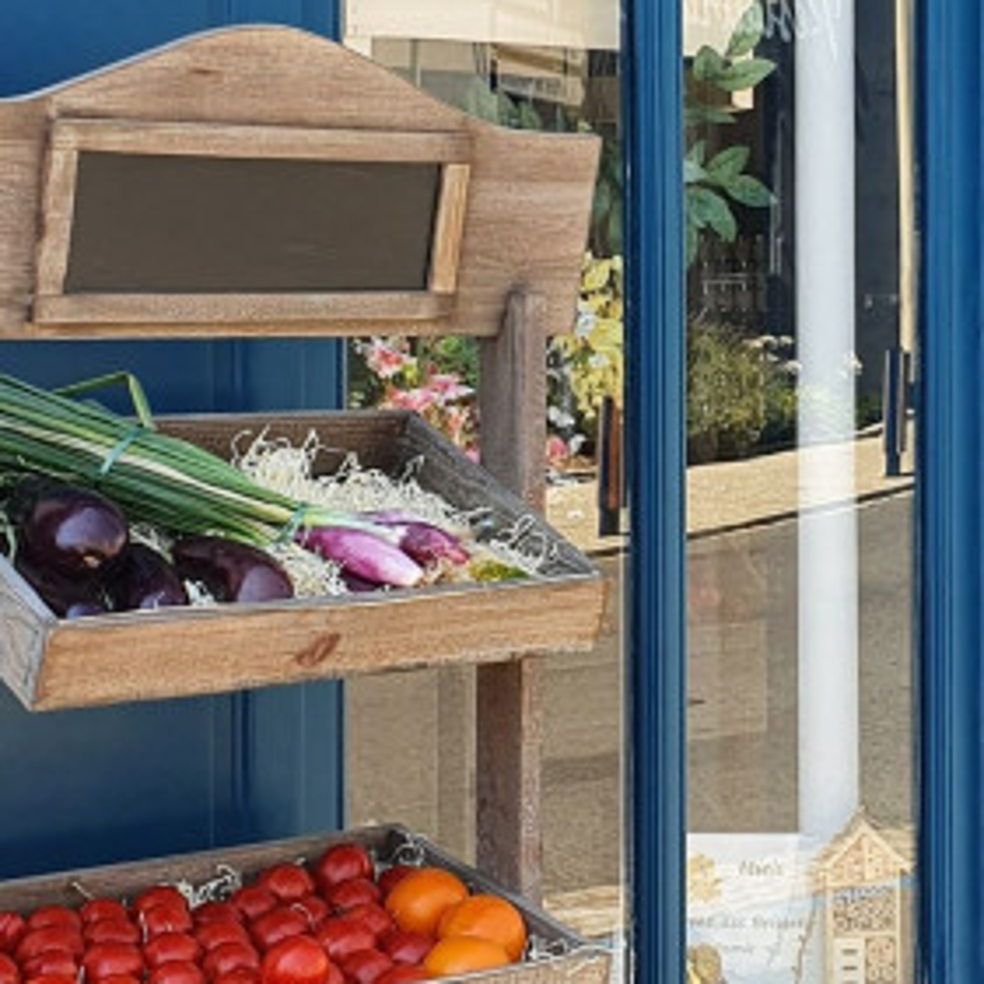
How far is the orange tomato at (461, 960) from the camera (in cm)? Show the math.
Opposite edges: (423, 960), (507, 953)
True span ~ 9.4 cm
Span in pixels = sqrt((507 - 423)**2 + (960 - 953)**2) = 84 px
Focal length ~ 2590 px
Depth = focal length * true span / span in pixels = 2590 * 9.4 / 84 = 289.8 cm
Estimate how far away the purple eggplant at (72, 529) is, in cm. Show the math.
Opposite edges: (16, 534), (129, 534)
True span ~ 11.7 cm
Span in pixels = 129 - 16 = 113 px
Depth = focal length * true span / span in pixels = 2590 * 11.7 / 113 = 268.2 cm
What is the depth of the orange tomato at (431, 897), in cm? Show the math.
Opposite edges: (383, 896), (469, 896)
True span ~ 9.8 cm
Span in pixels = 469 - 383 = 86 px
Depth = focal length * true span / span in pixels = 2590 * 9.8 / 86 = 295.1 cm
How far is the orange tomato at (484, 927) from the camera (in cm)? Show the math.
Opposite edges: (442, 916), (527, 943)
True span ~ 10.1 cm
Span in pixels = sqrt((527 - 442)**2 + (943 - 916)**2) = 89 px
Depth = focal length * true span / span in pixels = 2590 * 10.1 / 89 = 293.9 cm
